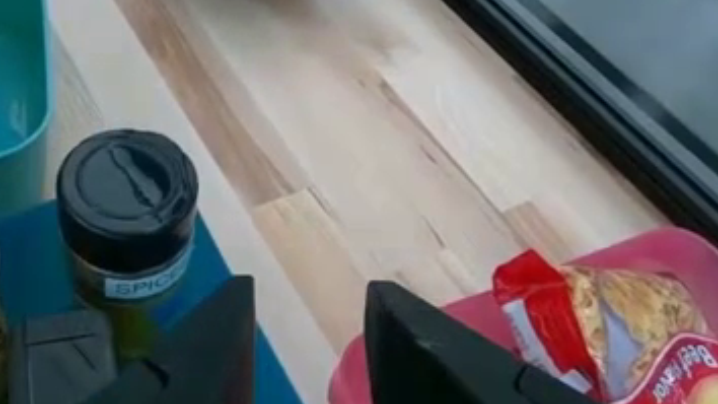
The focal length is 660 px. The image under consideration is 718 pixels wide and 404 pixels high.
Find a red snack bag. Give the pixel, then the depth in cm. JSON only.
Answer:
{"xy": [627, 342], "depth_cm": 23.8}

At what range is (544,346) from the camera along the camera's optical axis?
23.6 cm

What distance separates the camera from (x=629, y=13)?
233.8cm

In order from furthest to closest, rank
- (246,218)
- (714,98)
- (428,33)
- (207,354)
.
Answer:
(714,98), (428,33), (246,218), (207,354)

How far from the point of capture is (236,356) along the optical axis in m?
0.075

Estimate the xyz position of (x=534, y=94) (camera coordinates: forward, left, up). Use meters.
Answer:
(0.458, -0.113, 0.071)

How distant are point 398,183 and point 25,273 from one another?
0.670ft

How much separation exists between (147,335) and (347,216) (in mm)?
145

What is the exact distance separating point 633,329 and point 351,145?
18.8 cm

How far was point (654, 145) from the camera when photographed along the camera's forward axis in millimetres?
425

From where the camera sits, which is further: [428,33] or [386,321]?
[428,33]

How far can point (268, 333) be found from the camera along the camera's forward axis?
29.9 cm

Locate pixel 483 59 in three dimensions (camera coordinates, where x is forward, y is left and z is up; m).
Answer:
(0.466, -0.083, 0.097)

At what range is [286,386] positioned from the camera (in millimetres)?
221

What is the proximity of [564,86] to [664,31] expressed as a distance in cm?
210.6

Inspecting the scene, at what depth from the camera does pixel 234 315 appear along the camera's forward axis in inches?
3.36

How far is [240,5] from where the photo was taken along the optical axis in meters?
0.436
